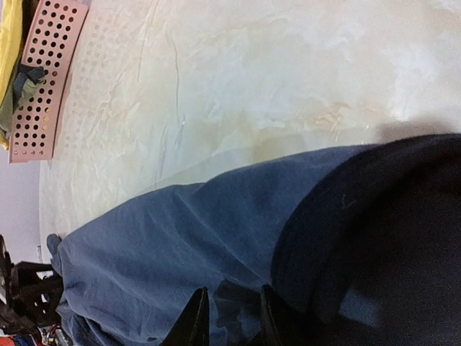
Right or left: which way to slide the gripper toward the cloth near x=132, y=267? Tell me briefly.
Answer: That's left.
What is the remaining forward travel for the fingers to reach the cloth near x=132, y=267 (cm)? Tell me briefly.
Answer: Still 4.9 centimeters.
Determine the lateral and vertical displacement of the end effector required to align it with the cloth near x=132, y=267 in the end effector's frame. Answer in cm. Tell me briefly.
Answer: Move 7.0 centimeters left and 3.7 centimeters down.
